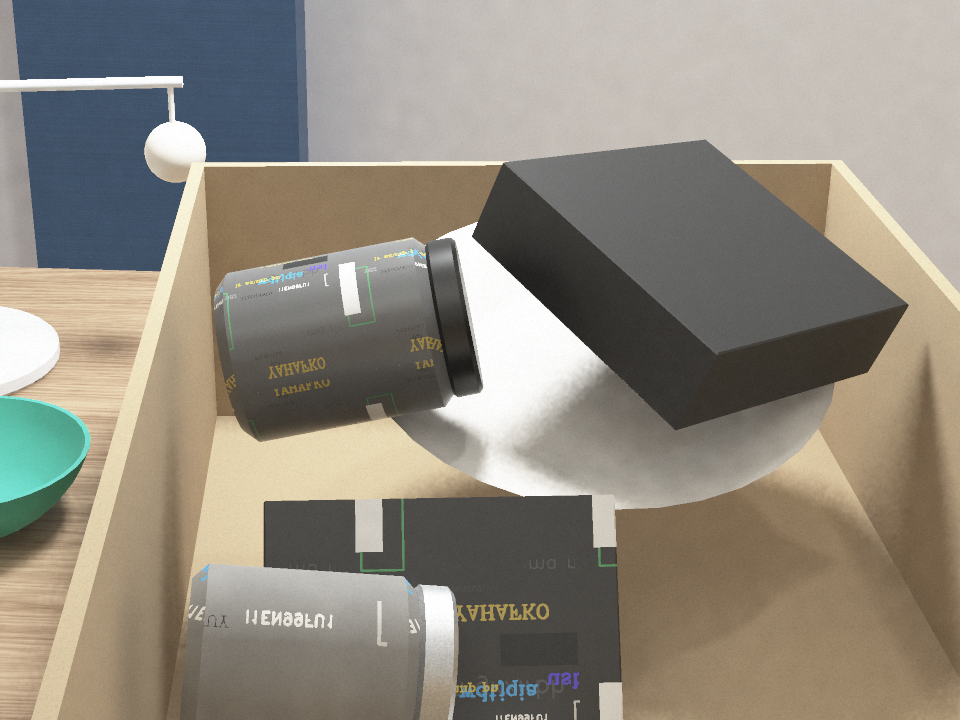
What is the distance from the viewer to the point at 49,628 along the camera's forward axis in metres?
0.855

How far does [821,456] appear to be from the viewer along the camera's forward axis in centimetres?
103.8

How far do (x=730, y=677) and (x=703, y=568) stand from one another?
102 millimetres

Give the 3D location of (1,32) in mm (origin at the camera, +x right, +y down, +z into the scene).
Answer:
(-839, -574, 2936)

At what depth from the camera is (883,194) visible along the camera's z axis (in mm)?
3105

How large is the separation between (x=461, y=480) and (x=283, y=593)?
0.366m

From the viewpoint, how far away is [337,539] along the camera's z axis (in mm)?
737

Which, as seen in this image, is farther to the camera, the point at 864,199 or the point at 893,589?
the point at 864,199

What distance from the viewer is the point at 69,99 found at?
272.3 centimetres

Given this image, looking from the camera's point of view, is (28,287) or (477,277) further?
(28,287)

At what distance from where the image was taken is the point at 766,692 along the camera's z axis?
80.9 centimetres

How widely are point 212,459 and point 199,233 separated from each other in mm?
142

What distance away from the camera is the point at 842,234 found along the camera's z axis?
1.013 metres

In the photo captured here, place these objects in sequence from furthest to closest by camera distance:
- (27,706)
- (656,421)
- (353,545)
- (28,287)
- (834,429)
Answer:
1. (28,287)
2. (834,429)
3. (656,421)
4. (27,706)
5. (353,545)

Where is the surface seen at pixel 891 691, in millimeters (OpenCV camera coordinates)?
(200, 161, 812)

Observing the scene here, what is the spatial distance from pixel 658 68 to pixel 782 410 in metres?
2.202

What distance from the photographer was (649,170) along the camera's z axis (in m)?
0.878
